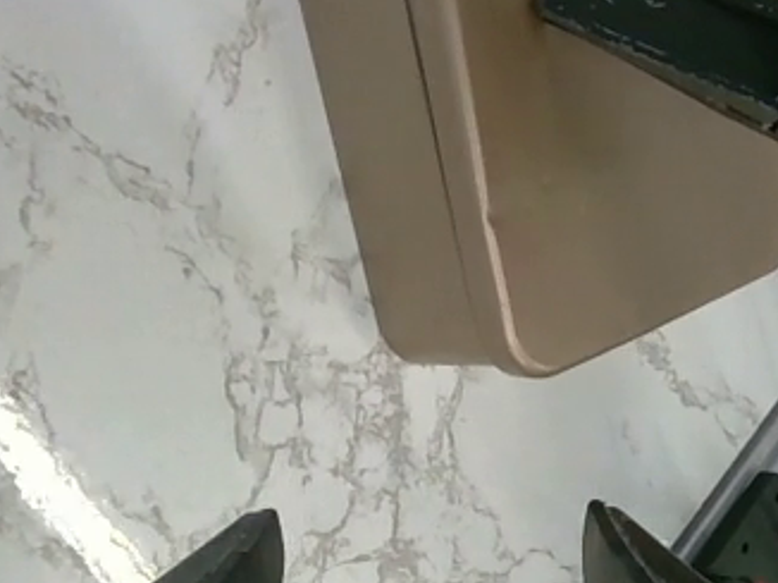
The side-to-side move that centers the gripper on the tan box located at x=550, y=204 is 0.037 metres right.
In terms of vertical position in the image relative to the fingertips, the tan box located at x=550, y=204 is further up.
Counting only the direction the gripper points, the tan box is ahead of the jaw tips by 0.158 metres.
